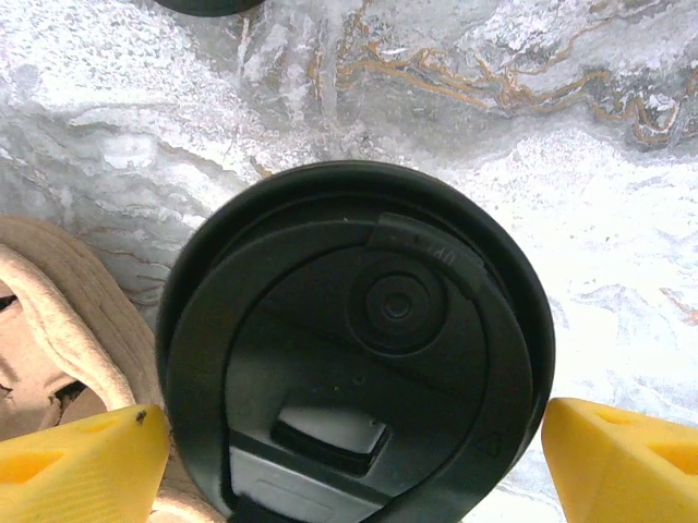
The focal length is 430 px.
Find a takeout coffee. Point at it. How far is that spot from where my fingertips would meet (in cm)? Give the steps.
Where the fingertips would meet: at (355, 423), depth ≈ 9.3 cm
Takeout coffee: at (359, 349), depth ≈ 7.9 cm
Forward = object depth - fingertip depth = 7.9 - 9.3 = -1.4 cm
Right of the fingertips ≈ 0.1 cm
Down from the fingertips ≈ -1.9 cm
Straight-line distance = sqrt(forward^2 + right^2 + down^2) = sqrt((-1.4)^2 + 0.1^2 + (-1.9)^2) = 2.4 cm
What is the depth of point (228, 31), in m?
0.178
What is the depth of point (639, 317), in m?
0.210
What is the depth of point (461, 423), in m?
0.083
